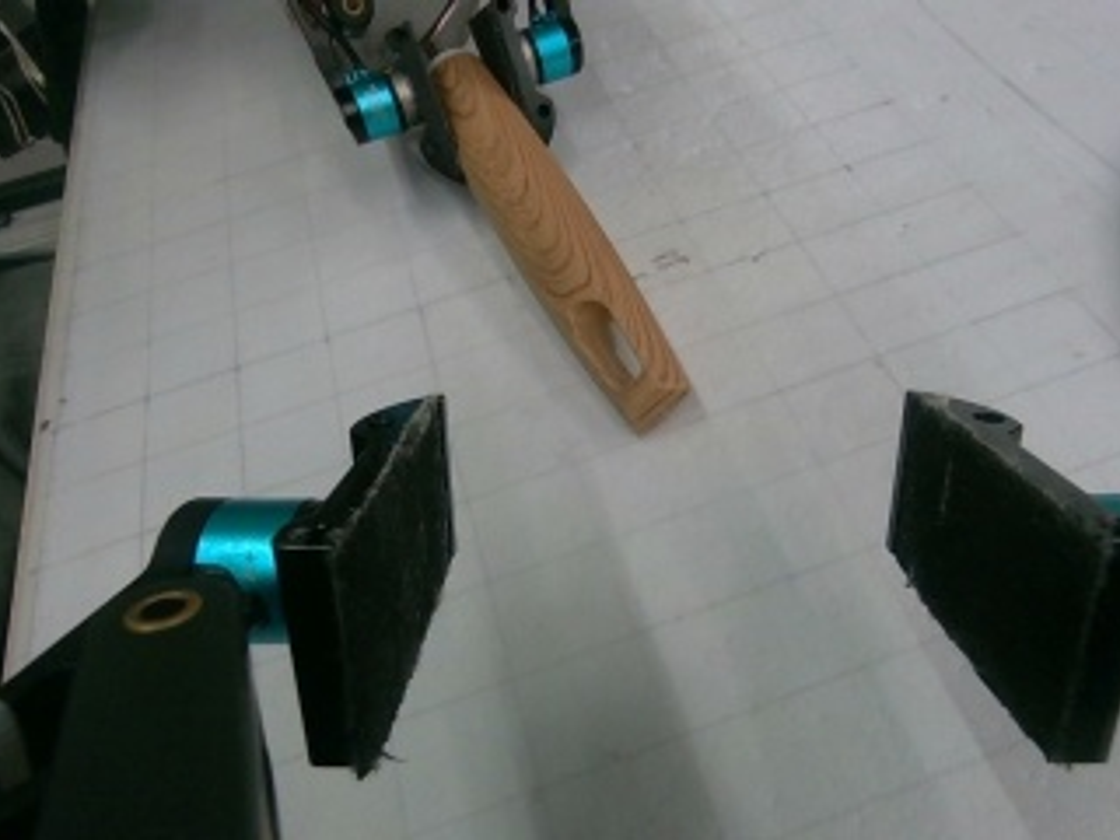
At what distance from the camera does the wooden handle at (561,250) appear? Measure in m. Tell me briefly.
The depth of the wooden handle at (561,250) is 0.170 m.
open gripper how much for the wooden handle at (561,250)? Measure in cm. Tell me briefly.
Side to side, the width of the wooden handle at (561,250) is about 2.0 cm.
